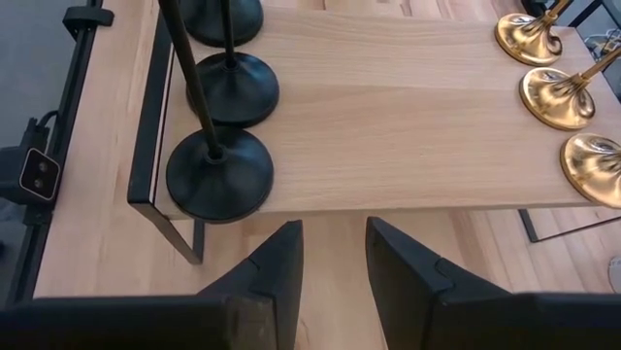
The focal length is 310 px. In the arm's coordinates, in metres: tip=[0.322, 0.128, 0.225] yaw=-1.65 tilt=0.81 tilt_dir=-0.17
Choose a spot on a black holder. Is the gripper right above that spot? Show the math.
Black holder: pixel (220, 165)
Going straight down, the gripper lands at: (310, 272)
Gap right in the image ≈ -0.058 m
Gap up in the image ≈ 0.056 m
Image right, in the arm's axes = (cos(yaw), sin(yaw)) = (cos(-1.65), sin(-1.65)) = (-0.079, -0.997)
Image up, in the arm's axes = (-sin(yaw), cos(yaw)) = (0.997, -0.079)
Move = gap right × image right + gap up × image up = -0.058 × (-0.079, -0.997) + 0.056 × (0.997, -0.079) = (0.060, 0.053) m
Goal = tip + move = (0.322, 0.128) + (0.060, 0.053) = (0.382, 0.181) m
Distance to move = √(0.060² + 0.053²) = 0.080 m
Lined up (within 0.02 m)? 0.080 ≥ 0.02, so no
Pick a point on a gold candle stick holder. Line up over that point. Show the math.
Gold candle stick holder: pixel (527, 38)
Going straight down, the gripper lands at: (310, 272)
Gap right in the image ≈ 0.208 m
Gap up in the image ≈ 0.220 m
Image right, in the arm's axes = (cos(yaw), sin(yaw)) = (cos(-1.65), sin(-1.65)) = (-0.079, -0.997)
Image up, in the arm's axes = (-sin(yaw), cos(yaw)) = (0.997, -0.079)
Move = gap right × image right + gap up × image up = 0.208 × (-0.079, -0.997) + 0.220 × (0.997, -0.079) = (0.203, -0.225) m
Goal = tip + move = (0.322, 0.128) + (0.203, -0.225) = (0.525, -0.097) m
Distance to move = √(0.203² + (-0.225)²) = 0.303 m
Lined up to begin with (within 0.02 m)? 0.303 ≥ 0.02, so no
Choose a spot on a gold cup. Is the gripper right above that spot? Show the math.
Gold cup: pixel (589, 152)
Going straight down, the gripper lands at: (310, 272)
Gap right in the image ≈ 0.224 m
Gap up in the image ≈ 0.097 m
Image right, in the arm's axes = (cos(yaw), sin(yaw)) = (cos(-1.65), sin(-1.65)) = (-0.079, -0.997)
Image up, in the arm's axes = (-sin(yaw), cos(yaw)) = (0.997, -0.079)
Move = gap right × image right + gap up × image up = 0.224 × (-0.079, -0.997) + 0.097 × (0.997, -0.079) = (0.079, -0.231) m
Goal = tip + move = (0.322, 0.128) + (0.079, -0.231) = (0.401, -0.103) m
Distance to move = √(0.079² + (-0.231)²) = 0.244 m
Lined up (within 0.02 m)? 0.244 ≥ 0.02, so no
